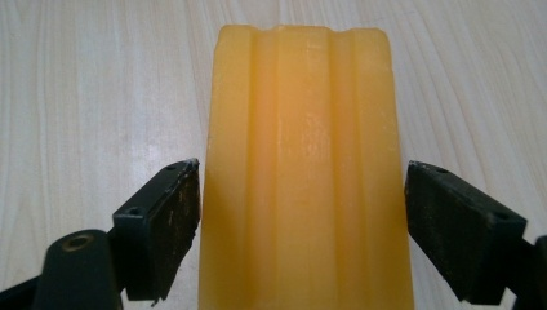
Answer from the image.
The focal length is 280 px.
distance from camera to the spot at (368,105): 0.110 m.
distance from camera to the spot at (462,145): 0.192 m.
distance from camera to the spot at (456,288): 0.072 m.
